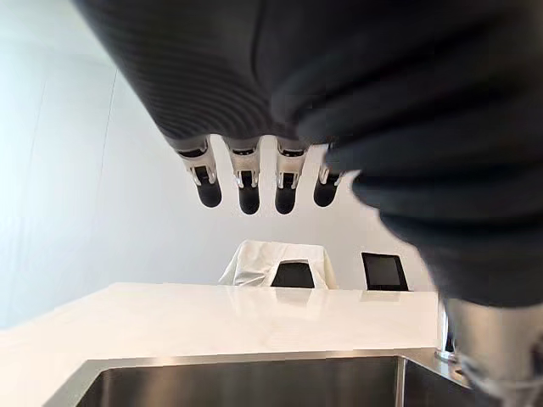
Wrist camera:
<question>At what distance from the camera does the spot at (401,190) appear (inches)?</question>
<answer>2.5 in.</answer>
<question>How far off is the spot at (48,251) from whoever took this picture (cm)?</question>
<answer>152.8 cm.</answer>
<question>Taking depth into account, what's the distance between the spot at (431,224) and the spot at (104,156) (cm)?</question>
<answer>194.1 cm.</answer>
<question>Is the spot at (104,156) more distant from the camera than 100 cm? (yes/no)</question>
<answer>Yes.</answer>
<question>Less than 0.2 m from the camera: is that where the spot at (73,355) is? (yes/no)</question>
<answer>No.</answer>
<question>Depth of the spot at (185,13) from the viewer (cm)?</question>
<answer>5.2 cm.</answer>
